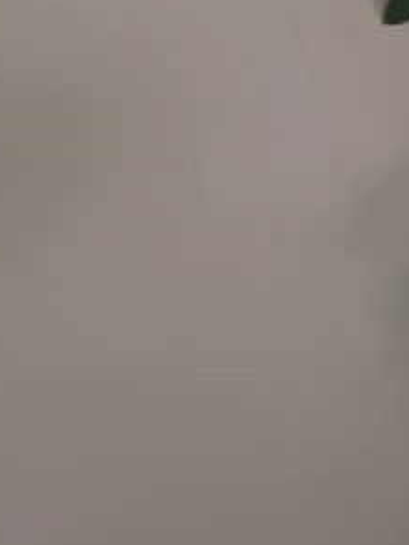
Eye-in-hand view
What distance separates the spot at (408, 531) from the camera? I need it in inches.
16.8 in
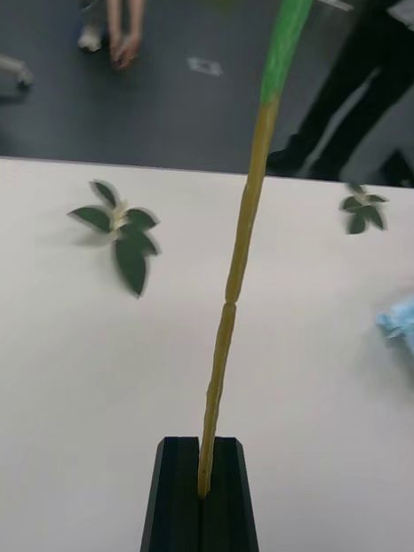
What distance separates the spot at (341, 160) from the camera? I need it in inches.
76.6 in
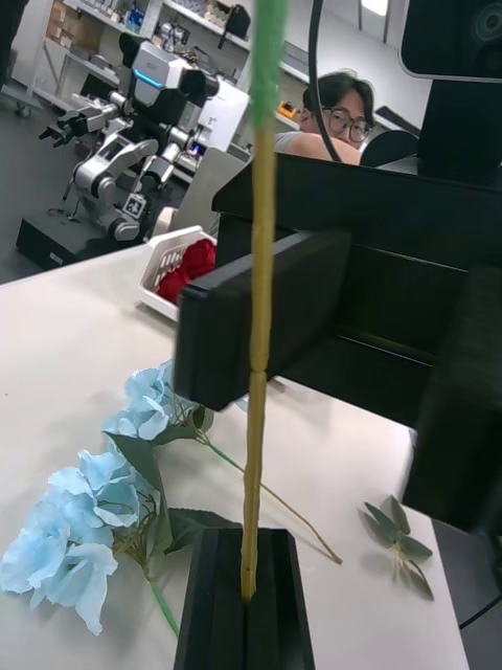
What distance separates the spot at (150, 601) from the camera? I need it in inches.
12.9 in
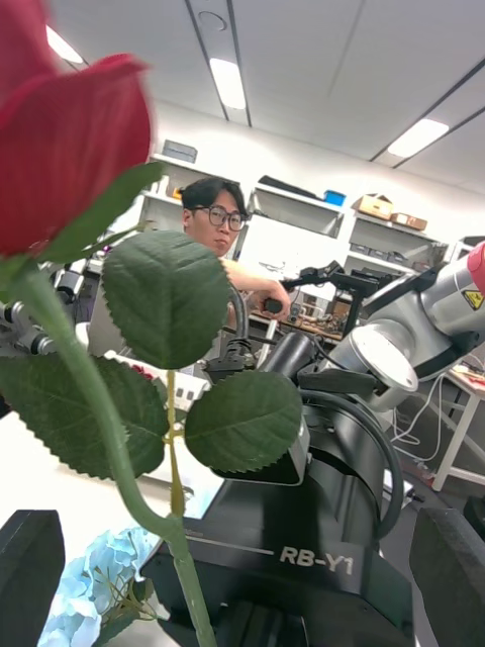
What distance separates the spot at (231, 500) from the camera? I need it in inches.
7.8 in
